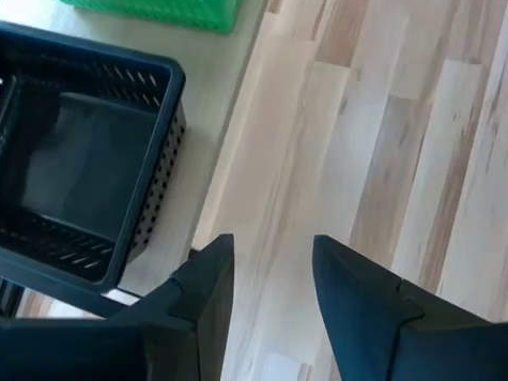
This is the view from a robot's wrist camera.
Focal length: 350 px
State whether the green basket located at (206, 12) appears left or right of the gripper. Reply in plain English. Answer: Left, that's it.
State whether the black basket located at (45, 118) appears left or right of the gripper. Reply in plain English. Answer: Left, that's it.
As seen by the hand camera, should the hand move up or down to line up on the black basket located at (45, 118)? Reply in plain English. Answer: Shift up, then it points at the black basket located at (45, 118).
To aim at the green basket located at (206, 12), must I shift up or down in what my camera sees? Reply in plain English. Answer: Nudge it up.
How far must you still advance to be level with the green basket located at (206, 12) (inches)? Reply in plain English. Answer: 4.9 inches forward.
